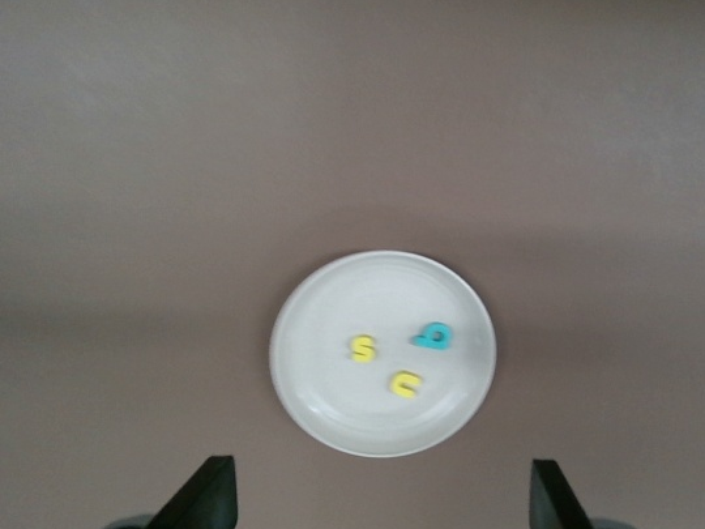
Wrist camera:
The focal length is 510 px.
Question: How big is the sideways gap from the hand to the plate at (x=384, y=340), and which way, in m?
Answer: Left 0.020 metres

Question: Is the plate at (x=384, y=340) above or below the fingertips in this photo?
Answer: Above

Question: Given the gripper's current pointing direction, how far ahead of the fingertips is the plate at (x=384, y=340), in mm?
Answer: About 302 millimetres

